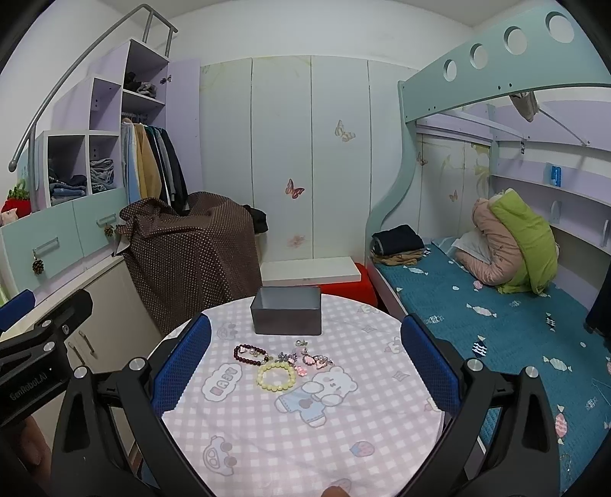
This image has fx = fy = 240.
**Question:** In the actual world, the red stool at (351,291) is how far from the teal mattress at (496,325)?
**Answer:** 2.8 feet

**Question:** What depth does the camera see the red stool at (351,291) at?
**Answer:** 4.5 feet

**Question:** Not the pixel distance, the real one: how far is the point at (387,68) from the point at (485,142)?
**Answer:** 3.3 feet

